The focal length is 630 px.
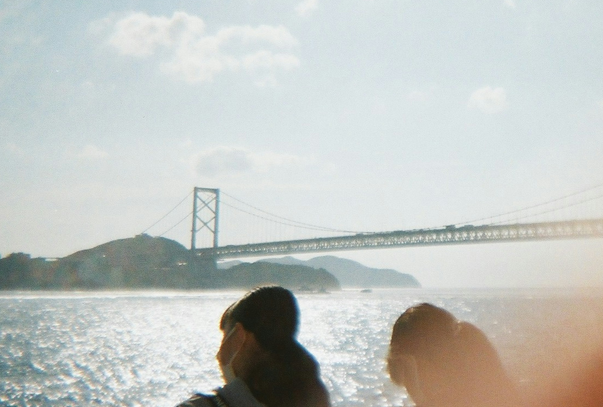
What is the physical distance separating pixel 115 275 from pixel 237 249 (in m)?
26.2

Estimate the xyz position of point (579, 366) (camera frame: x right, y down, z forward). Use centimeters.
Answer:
(586, 340, 1341)

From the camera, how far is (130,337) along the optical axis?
116 feet

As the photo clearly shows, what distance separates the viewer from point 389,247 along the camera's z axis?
142 ft

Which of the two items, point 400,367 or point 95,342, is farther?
point 95,342

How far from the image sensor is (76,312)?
6106 centimetres

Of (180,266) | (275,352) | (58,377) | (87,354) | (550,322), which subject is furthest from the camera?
(180,266)

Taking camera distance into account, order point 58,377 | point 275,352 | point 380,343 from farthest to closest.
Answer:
point 380,343, point 58,377, point 275,352

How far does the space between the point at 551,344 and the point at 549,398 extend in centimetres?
2291

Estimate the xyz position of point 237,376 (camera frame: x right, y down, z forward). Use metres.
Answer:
(-0.14, 0.38, 1.47)

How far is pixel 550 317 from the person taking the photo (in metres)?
47.4

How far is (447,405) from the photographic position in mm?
1507

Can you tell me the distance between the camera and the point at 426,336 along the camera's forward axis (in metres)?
1.52

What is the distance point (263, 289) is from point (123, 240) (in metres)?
67.7

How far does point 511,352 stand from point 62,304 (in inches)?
2626

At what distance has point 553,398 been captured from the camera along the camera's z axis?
4441 millimetres

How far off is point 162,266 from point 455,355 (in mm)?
65907

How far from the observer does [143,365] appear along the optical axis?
909 inches

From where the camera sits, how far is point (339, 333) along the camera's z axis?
39363 mm

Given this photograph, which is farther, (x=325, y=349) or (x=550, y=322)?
(x=550, y=322)

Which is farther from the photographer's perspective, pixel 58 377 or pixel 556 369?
pixel 58 377

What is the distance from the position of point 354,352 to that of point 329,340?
23.6 ft

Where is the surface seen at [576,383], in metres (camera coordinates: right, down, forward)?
(3.98, 2.59, 9.23)
